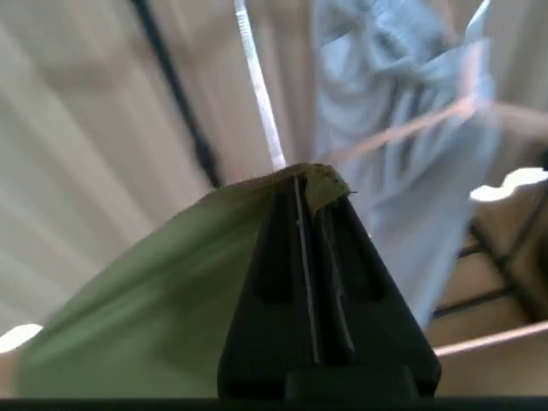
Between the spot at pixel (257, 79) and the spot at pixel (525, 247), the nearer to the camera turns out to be the spot at pixel (257, 79).
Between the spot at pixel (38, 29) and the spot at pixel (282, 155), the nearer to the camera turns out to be the spot at pixel (38, 29).
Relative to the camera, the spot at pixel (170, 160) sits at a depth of 0.80 metres.
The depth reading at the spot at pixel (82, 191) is 0.80 metres.
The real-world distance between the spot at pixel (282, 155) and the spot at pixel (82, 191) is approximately 0.45 metres.
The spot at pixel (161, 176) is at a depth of 0.82 metres.
